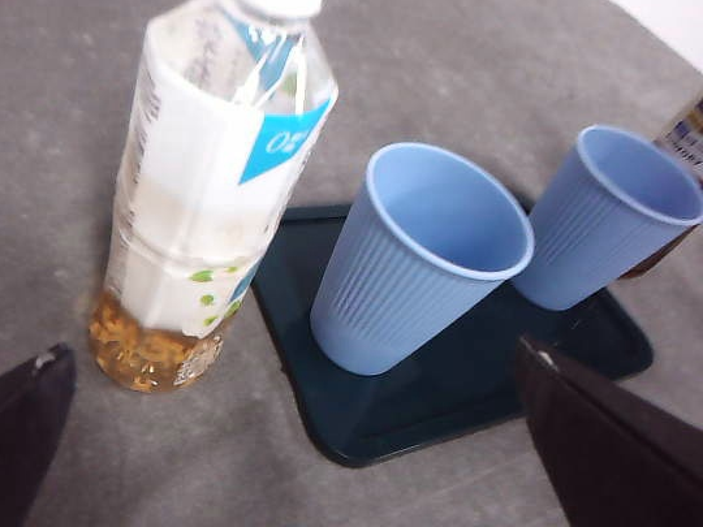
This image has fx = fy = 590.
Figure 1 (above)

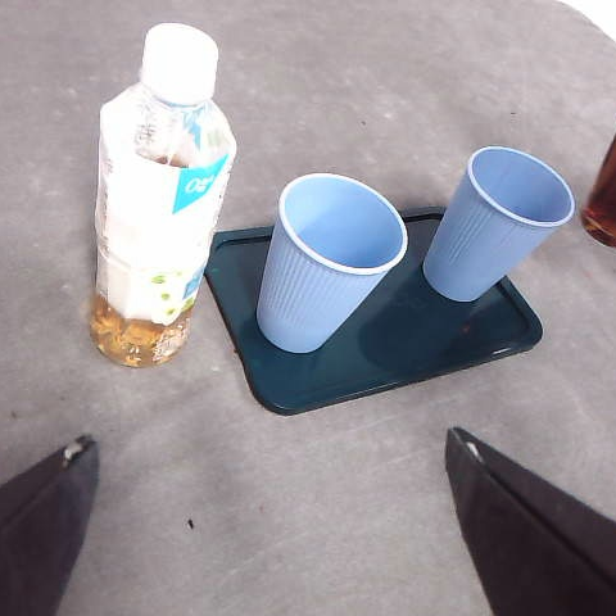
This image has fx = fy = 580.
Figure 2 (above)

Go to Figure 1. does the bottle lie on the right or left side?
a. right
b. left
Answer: b
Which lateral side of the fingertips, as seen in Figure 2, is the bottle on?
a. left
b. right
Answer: a
